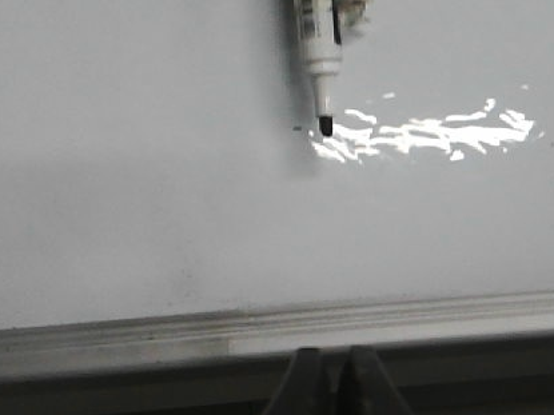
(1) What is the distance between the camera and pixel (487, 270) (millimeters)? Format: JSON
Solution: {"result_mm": 245}
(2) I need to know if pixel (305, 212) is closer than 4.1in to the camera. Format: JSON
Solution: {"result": false}
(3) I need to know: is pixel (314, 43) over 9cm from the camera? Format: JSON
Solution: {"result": true}
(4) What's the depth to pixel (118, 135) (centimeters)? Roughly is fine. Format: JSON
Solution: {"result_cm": 24}
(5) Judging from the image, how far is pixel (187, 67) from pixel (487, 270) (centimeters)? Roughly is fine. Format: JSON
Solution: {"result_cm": 13}
